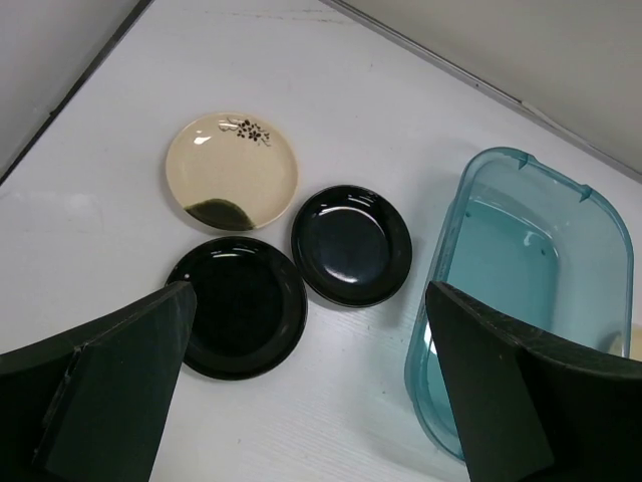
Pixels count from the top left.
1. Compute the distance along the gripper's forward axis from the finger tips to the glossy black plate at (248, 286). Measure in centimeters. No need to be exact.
15 cm
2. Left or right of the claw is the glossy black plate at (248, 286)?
left
